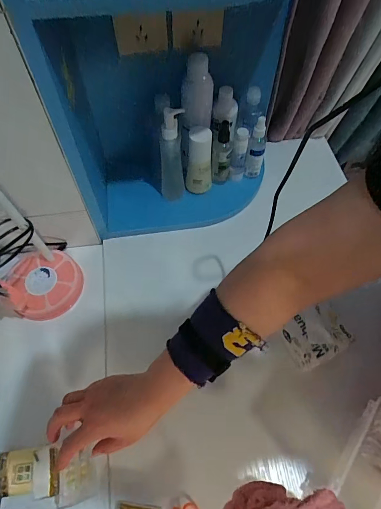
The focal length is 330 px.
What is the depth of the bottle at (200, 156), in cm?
65.7
